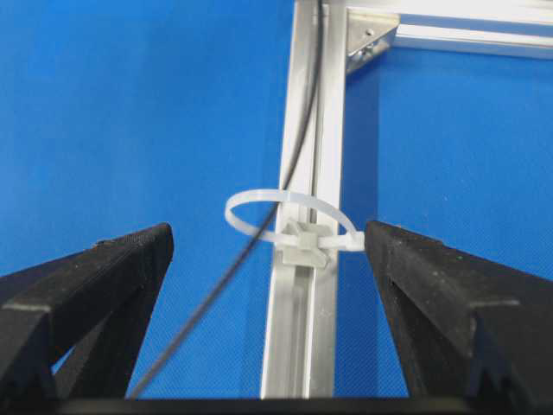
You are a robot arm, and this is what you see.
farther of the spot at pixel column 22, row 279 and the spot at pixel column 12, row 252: spot at pixel column 12, row 252
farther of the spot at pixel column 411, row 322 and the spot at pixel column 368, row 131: spot at pixel column 368, row 131
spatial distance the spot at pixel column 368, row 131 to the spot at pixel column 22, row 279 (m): 0.239
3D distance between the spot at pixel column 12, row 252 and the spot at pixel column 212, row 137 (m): 0.118
